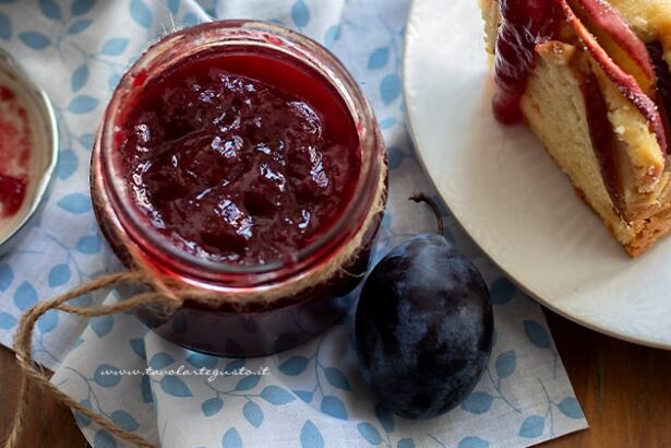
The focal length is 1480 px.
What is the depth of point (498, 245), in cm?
45.3
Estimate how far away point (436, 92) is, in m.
0.475
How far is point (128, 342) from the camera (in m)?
0.458
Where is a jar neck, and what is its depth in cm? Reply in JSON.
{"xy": [223, 45], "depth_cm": 41.5}
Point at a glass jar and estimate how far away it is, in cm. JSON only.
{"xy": [265, 286], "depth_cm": 39.3}
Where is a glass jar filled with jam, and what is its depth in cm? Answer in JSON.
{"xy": [242, 185], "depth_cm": 39.9}
